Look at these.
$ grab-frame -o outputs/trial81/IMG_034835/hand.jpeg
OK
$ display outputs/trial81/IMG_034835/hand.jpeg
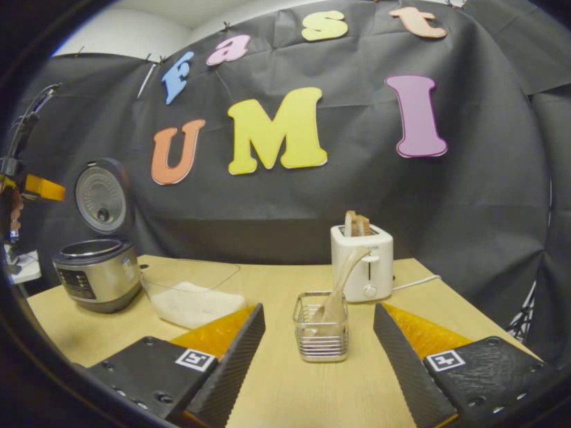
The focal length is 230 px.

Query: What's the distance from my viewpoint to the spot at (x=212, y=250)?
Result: About 857 mm from the camera.
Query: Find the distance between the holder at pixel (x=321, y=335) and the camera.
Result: That's 271 mm.
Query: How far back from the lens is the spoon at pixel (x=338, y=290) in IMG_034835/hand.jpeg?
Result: Depth: 324 mm.
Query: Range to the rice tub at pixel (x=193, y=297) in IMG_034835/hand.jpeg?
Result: It's about 348 mm away.
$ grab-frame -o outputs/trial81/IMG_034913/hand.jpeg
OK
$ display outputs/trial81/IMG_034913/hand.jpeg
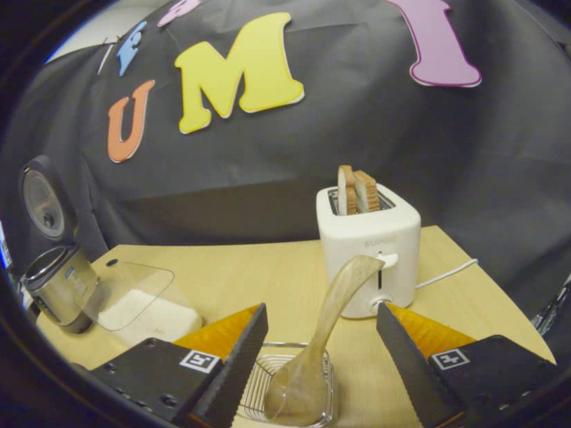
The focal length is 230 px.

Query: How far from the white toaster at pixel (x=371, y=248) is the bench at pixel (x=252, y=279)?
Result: 287 mm or so.
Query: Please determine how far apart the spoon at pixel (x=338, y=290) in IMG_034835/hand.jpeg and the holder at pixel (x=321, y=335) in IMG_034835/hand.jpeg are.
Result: I'd say 85 mm.
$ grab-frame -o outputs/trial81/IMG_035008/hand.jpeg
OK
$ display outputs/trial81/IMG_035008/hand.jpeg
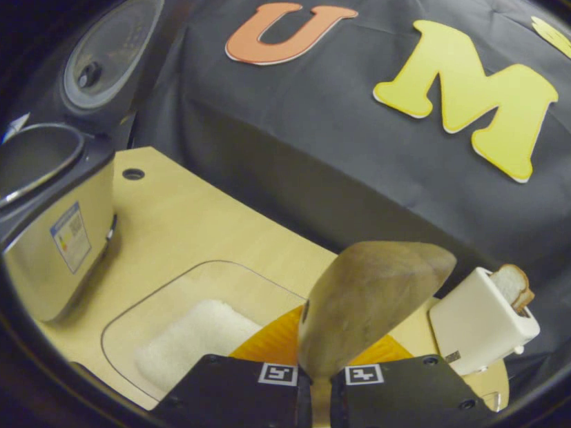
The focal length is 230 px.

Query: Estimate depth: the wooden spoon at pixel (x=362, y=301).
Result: It's 64 mm away.
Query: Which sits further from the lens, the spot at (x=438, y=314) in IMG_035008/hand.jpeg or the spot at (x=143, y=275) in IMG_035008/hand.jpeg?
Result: The more distant is the spot at (x=438, y=314) in IMG_035008/hand.jpeg.
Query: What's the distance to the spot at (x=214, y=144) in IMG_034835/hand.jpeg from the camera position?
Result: 796 mm from the camera.
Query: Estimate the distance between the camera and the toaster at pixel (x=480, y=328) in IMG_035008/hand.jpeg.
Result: Roughly 204 mm.
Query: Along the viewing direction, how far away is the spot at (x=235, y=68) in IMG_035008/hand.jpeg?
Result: Roughly 463 mm.
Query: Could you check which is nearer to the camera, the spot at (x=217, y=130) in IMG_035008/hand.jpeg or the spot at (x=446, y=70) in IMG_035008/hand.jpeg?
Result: The spot at (x=446, y=70) in IMG_035008/hand.jpeg is closer.
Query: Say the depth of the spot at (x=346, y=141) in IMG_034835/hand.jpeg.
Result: Maybe 614 mm.
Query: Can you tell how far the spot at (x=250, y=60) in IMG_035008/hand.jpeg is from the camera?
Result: Roughly 440 mm from the viewpoint.
